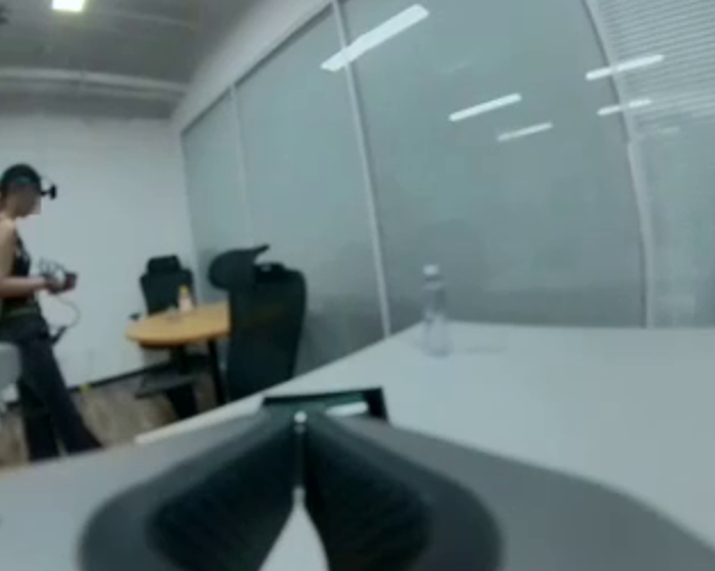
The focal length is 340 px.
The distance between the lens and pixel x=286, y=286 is 1.02 metres.
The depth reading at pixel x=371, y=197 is 1.63 metres.
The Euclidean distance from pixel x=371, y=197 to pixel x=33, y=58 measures 3.48 metres.
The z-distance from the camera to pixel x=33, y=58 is 1.91 metres.
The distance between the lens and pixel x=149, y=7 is 2.10 metres.
